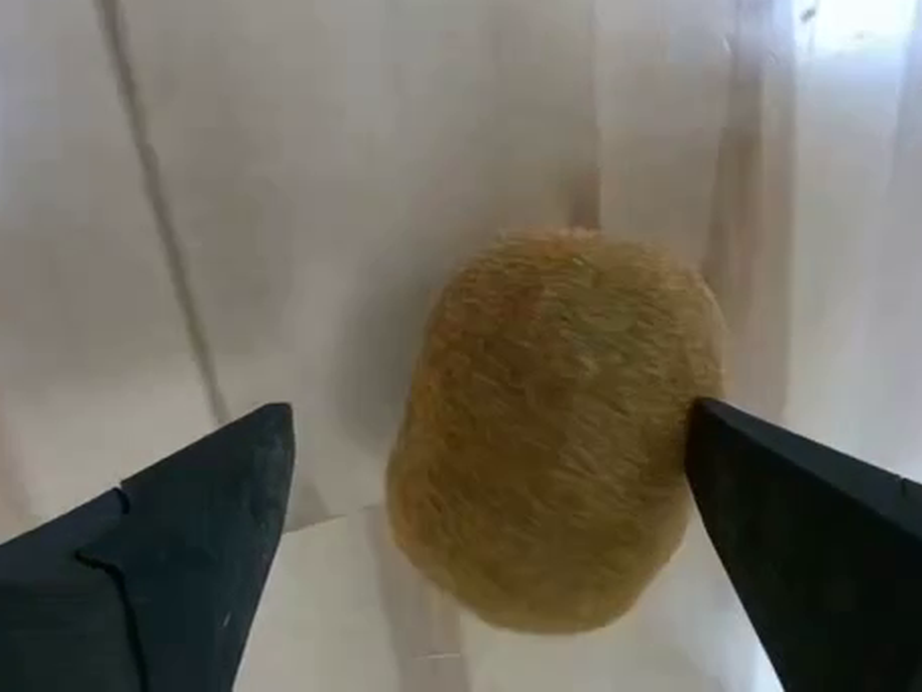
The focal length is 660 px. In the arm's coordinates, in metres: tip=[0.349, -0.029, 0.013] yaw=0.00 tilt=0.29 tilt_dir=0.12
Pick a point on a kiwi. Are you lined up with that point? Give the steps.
Kiwi: at (551, 428)
Where the gripper would land: (504, 435)
Gap right in the picture ≈ 0.004 m
Gap up in the picture ≈ 0.005 m
Picture right, in the arm's axes = (cos(yaw), sin(yaw)) = (cos(0.00), sin(0.00)) = (1.000, 0.000)
Picture up, in the arm's axes = (-sin(yaw), cos(yaw)) = (0.000, 1.000)
Move = gap right · picture right + gap up · picture up = 0.004 · (1.000, 0.000) + 0.005 · (0.000, 1.000) = (0.004, 0.005) m
Goal = tip + move = (0.349, -0.029) + (0.004, 0.005) = (0.353, -0.024) m
Distance to move = √(0.004² + 0.005²) = 0.006 m
Lined up (within 0.02 m)? 0.006 < 0.02, so yes
